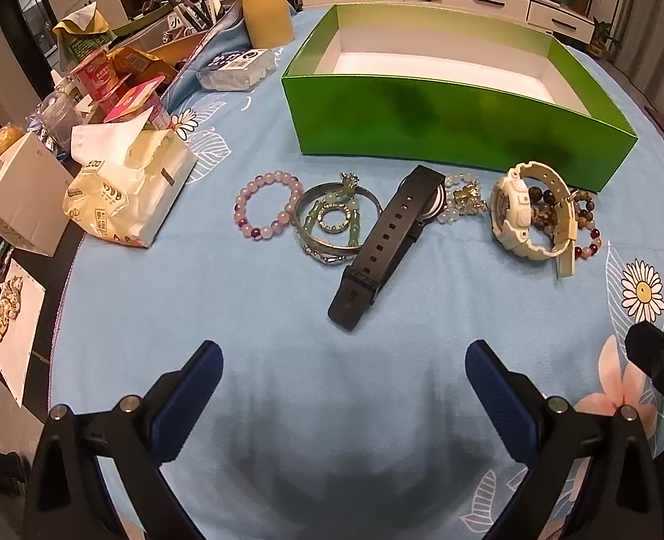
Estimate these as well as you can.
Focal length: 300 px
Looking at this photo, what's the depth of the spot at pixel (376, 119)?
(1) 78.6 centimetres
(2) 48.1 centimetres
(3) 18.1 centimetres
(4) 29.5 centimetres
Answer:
3
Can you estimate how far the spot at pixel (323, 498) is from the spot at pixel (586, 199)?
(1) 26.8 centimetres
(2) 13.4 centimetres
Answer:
1
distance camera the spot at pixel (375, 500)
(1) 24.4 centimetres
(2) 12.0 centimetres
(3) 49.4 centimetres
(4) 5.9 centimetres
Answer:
2
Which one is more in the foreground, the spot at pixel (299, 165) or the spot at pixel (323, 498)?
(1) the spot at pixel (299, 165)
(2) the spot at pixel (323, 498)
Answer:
2
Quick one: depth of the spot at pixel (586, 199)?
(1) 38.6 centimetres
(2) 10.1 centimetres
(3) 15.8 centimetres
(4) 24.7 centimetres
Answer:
3
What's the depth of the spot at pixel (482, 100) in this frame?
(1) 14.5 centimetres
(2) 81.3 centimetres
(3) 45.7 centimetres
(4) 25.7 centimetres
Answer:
1
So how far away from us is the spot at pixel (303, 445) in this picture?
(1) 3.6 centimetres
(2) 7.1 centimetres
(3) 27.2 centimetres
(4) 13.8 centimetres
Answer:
4
